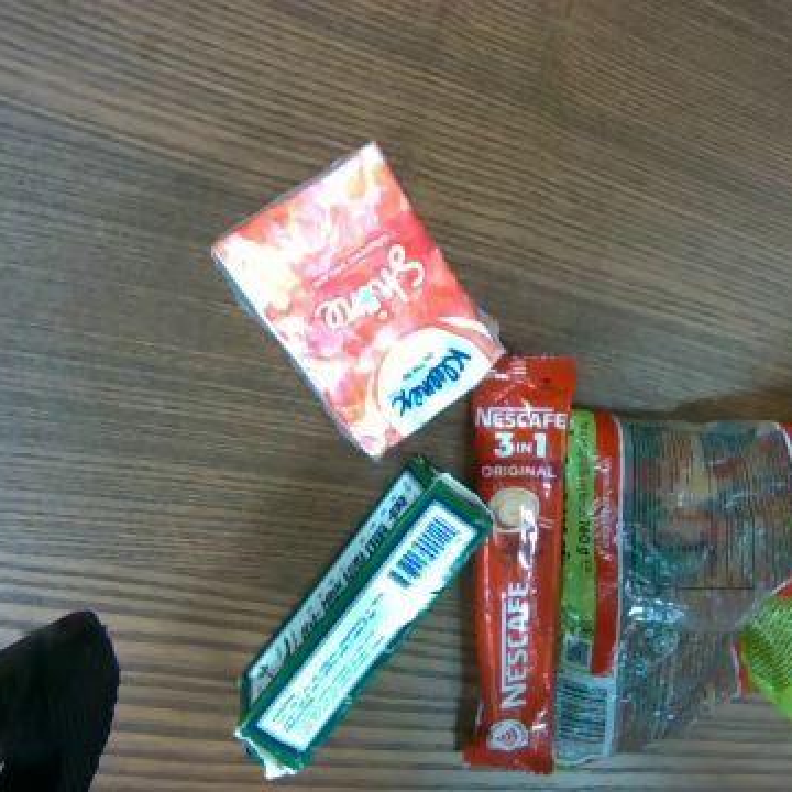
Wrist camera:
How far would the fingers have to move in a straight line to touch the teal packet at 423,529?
11.6 cm
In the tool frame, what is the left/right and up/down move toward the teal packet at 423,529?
1.4 cm left and 5.5 cm down
